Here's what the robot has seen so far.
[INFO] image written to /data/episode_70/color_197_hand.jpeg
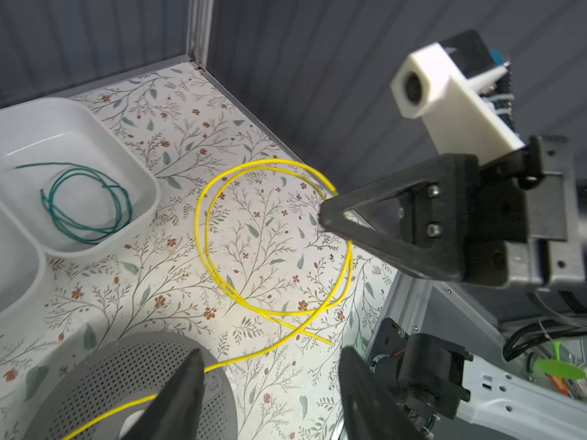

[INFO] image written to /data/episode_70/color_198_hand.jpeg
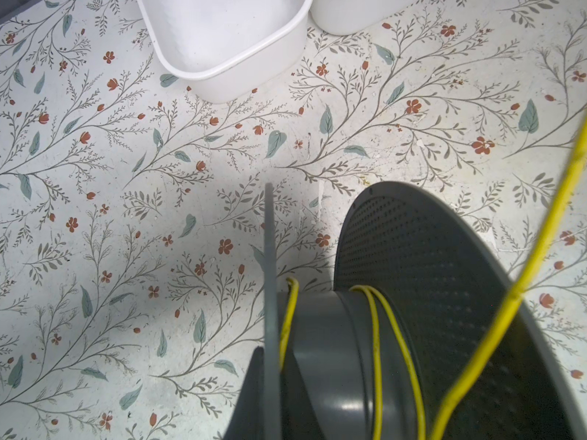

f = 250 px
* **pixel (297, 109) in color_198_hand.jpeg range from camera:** 11 inches
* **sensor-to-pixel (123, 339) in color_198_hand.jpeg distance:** 10 inches
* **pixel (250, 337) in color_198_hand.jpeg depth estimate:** 10 inches
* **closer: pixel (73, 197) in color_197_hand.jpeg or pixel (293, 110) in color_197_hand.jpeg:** pixel (73, 197) in color_197_hand.jpeg
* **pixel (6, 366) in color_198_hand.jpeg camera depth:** 10 inches
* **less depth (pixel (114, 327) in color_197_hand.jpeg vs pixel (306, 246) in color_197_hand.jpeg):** pixel (114, 327) in color_197_hand.jpeg
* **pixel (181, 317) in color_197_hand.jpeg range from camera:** 14 inches
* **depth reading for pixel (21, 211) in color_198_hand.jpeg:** 11 inches
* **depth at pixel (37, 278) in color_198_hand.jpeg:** 11 inches
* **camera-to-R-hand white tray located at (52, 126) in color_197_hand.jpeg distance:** 15 inches
